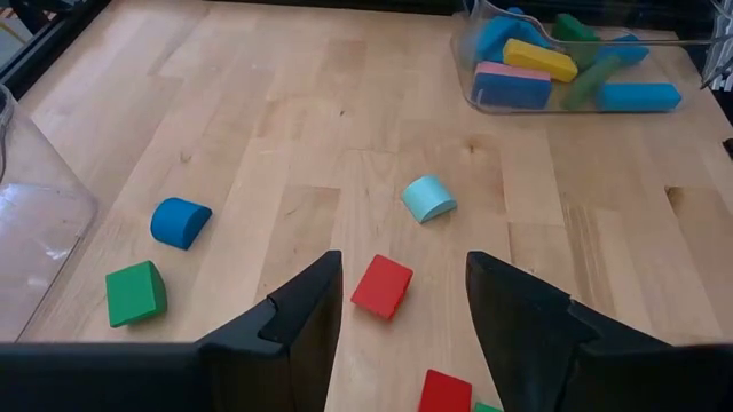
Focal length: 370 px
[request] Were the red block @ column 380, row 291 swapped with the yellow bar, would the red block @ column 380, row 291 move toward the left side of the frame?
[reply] no
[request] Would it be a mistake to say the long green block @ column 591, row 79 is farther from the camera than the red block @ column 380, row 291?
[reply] no
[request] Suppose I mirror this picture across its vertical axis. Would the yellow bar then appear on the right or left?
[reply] left
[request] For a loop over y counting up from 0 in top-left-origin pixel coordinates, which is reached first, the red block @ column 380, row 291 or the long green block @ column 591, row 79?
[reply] the long green block
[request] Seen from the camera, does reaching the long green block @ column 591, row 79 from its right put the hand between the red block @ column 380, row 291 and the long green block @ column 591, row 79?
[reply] no
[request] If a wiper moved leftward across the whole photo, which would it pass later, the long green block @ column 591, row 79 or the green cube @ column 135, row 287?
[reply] the green cube
